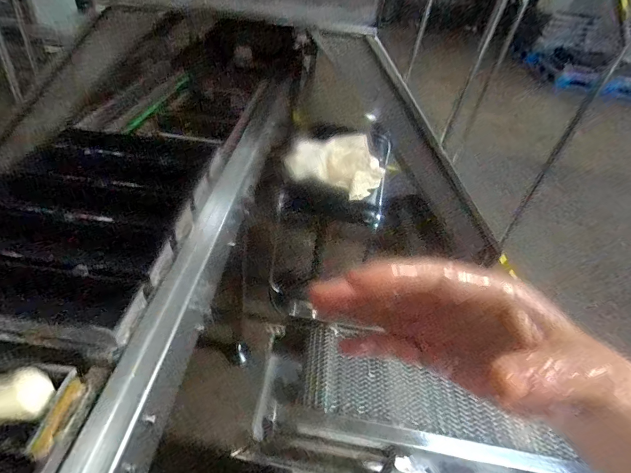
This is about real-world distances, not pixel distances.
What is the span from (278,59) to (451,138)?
0.74 meters

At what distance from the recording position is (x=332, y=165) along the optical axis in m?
1.30

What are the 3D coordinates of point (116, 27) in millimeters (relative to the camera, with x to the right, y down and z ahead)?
(-686, -722, 1216)

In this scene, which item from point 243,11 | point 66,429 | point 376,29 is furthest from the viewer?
point 243,11

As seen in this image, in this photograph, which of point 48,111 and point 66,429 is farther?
point 48,111

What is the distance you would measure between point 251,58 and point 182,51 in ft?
0.86

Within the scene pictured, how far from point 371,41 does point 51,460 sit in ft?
4.24

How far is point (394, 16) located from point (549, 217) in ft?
2.50

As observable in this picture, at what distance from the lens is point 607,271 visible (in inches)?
33.37

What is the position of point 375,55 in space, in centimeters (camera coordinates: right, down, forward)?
(19.5, -59.5, 123.5)

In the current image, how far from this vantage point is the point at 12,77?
1.32m

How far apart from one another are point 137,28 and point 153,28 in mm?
58

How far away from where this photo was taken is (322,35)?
1266mm

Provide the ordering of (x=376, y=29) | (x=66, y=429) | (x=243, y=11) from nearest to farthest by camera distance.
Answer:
(x=66, y=429) → (x=376, y=29) → (x=243, y=11)

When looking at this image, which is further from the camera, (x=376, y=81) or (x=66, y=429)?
(x=376, y=81)

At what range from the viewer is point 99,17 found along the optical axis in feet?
3.98

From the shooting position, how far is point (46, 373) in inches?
15.62

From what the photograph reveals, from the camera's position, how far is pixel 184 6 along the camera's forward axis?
130.7cm

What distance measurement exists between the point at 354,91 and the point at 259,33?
41.9 centimetres

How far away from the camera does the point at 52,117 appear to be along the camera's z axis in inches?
52.83

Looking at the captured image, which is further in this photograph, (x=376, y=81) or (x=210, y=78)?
(x=210, y=78)

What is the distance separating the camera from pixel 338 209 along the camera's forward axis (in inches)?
51.41

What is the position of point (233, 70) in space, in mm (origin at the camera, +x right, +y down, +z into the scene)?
(-325, -654, 1429)
